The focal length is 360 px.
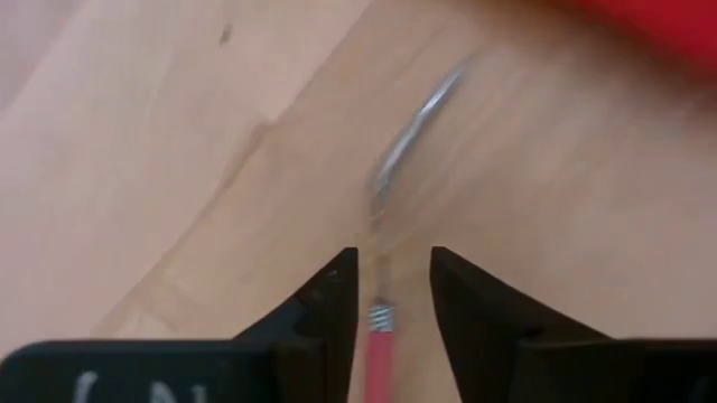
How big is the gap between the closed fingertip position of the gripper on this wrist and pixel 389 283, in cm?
3.0

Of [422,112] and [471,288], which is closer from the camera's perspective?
[471,288]

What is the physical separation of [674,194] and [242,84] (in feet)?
0.540

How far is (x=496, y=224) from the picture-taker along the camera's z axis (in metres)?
0.134

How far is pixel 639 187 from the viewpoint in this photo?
0.130 meters

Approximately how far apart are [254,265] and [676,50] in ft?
0.565

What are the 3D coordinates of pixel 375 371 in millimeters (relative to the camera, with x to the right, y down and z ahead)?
(5, 64, 139)

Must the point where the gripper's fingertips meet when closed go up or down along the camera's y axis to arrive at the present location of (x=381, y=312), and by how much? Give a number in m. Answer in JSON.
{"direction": "down", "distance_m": 0.022}

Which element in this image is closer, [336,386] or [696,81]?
[336,386]

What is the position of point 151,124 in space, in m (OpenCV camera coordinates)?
(-0.082, -0.031, 0.141)

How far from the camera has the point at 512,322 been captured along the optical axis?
0.204ft

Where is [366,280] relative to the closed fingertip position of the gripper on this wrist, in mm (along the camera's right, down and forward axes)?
(-8, 10, 28)

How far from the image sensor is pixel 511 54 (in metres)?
0.132

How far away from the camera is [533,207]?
0.133m

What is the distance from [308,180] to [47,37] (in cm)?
11.9

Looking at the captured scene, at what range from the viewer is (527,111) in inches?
5.20

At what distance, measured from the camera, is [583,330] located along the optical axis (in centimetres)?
6.0

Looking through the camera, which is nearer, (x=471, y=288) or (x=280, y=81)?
(x=471, y=288)

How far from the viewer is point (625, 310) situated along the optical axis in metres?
0.132

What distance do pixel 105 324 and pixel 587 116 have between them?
20.2 centimetres

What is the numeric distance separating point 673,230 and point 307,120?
140mm

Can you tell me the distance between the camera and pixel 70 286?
145mm

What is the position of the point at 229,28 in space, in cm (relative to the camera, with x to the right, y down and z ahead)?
(-5.1, -6.8, 13.8)

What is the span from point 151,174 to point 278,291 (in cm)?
6.8

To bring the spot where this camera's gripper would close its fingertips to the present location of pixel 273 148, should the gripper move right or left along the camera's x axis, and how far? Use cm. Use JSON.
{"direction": "left", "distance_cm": 4.3}
